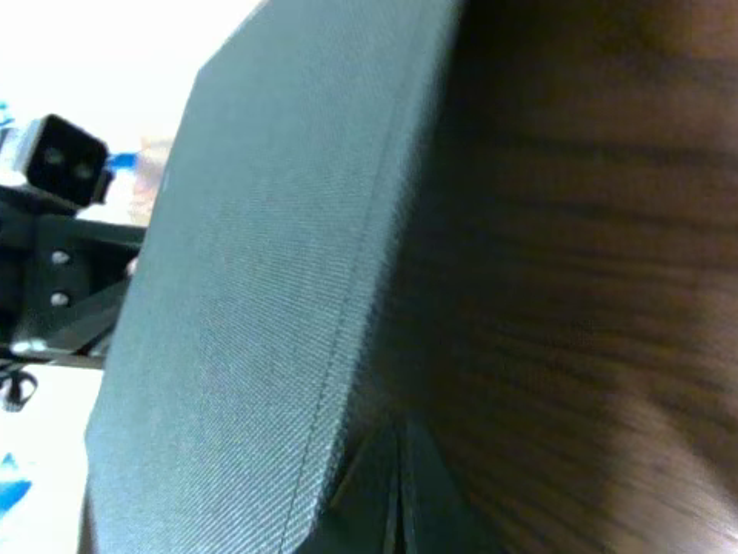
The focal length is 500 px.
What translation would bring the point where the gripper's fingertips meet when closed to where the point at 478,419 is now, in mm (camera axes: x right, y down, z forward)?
(27, 6, 46)

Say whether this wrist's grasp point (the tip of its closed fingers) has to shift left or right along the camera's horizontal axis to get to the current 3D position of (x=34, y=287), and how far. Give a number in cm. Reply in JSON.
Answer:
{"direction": "left", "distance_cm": 15.9}

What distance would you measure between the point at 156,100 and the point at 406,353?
701 millimetres

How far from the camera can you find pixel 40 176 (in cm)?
26.3

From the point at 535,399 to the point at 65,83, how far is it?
2.771ft

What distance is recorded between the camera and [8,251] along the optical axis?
0.774 ft

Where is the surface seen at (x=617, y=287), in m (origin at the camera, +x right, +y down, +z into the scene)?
(0.056, 0.002, 0.109)

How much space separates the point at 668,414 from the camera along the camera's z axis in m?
0.10

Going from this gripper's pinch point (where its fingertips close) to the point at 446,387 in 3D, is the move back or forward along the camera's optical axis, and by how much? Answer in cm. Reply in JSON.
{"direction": "forward", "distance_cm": 5.8}

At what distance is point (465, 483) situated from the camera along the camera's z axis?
0.14 m

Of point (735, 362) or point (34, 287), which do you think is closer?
point (735, 362)

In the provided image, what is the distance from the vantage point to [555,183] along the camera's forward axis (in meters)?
0.13

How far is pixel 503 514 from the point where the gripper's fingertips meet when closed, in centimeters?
5.5

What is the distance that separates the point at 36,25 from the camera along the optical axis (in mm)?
691

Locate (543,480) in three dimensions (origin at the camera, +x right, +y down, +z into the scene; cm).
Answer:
(4.3, 5.0, 12.1)

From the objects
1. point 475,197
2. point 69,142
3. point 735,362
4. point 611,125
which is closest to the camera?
point 735,362

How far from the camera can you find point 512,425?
130mm

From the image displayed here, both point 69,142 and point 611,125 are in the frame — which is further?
point 69,142

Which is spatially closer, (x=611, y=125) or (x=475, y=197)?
(x=611, y=125)

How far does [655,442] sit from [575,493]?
0.02 meters

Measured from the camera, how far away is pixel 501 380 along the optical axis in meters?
0.14

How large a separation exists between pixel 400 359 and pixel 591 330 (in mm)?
74

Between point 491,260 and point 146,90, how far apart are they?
0.79m

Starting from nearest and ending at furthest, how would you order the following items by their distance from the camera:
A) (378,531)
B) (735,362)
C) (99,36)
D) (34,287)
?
(378,531) < (735,362) < (34,287) < (99,36)

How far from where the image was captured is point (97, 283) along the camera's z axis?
0.826 feet

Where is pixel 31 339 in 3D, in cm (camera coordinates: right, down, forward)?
(-15.0, 2.8, 22.8)

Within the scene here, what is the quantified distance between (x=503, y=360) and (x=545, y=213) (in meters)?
0.04
